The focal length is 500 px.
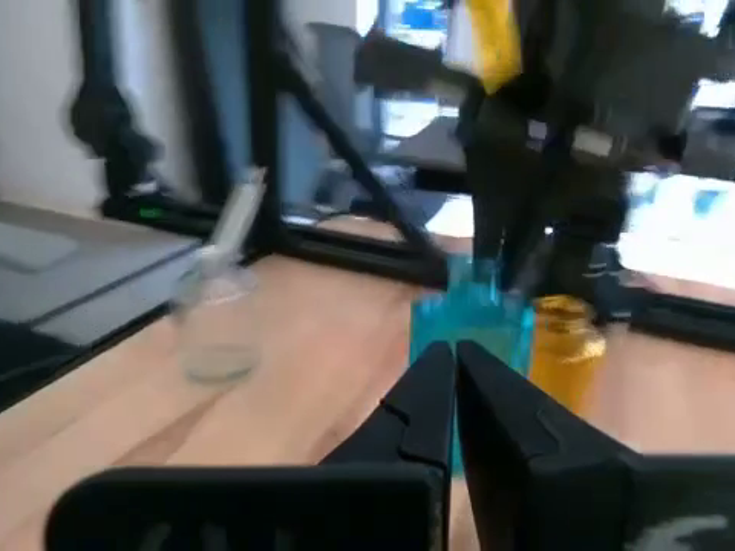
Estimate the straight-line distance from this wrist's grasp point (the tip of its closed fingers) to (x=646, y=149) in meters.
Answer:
0.177

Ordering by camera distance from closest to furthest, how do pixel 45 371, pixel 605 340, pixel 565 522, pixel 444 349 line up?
pixel 565 522
pixel 444 349
pixel 45 371
pixel 605 340

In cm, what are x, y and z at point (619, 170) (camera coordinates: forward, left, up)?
(22.9, -12.1, 5.0)

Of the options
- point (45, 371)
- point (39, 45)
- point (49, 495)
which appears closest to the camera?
point (49, 495)

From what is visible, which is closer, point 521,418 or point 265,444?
point 521,418

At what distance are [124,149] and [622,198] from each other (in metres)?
0.629

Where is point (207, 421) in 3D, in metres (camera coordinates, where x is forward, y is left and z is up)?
(0.360, 0.112, -0.103)

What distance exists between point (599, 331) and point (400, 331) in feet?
0.671

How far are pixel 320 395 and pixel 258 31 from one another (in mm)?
387

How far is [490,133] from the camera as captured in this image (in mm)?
219

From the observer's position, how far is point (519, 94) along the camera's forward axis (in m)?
0.218

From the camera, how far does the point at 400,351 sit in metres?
0.451

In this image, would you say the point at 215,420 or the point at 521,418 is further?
the point at 215,420

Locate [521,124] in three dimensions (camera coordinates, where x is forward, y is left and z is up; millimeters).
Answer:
(220, -70, 68)

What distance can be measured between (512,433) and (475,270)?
0.635ft

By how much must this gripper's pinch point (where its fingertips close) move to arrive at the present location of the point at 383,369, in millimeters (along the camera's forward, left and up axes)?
(315, 5, -61)

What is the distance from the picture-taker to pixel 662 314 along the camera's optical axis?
496 mm

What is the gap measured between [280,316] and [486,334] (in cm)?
30.8

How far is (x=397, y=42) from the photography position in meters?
0.206

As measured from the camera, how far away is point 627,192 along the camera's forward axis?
1.444 feet

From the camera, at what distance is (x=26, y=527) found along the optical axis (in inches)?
11.10

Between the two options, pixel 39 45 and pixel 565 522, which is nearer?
pixel 565 522

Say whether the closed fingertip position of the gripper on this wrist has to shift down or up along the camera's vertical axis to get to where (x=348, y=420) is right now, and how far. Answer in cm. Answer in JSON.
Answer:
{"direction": "down", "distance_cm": 8.7}

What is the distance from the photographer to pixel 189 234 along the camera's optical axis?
27.64 inches

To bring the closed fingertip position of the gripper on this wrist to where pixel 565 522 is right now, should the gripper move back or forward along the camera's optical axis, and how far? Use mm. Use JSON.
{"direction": "back", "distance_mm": 61}

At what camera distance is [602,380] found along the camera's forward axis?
41.6cm
